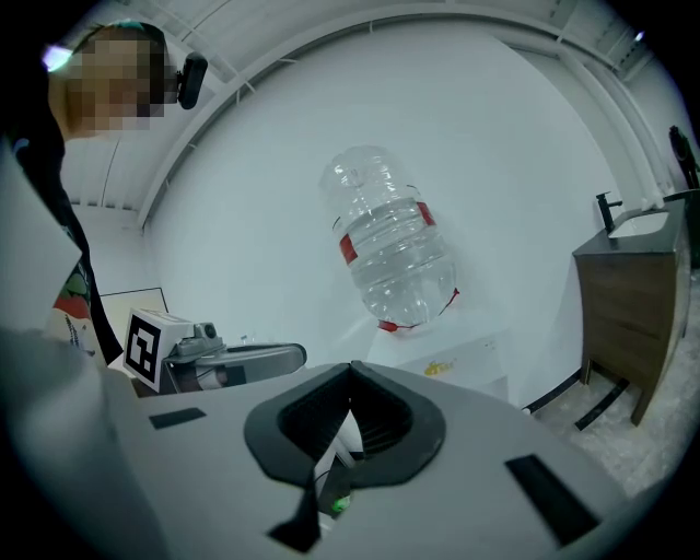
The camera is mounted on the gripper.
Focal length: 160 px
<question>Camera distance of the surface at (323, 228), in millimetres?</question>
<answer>631 millimetres.</answer>
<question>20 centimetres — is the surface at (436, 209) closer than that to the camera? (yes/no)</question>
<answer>No.</answer>
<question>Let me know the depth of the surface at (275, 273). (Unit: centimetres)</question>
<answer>70.1 centimetres.</answer>
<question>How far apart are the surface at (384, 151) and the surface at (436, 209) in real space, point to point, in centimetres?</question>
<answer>31.8 centimetres.</answer>
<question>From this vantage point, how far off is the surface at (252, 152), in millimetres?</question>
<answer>737 millimetres.</answer>
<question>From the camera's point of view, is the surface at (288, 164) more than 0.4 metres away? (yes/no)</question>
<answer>Yes.</answer>
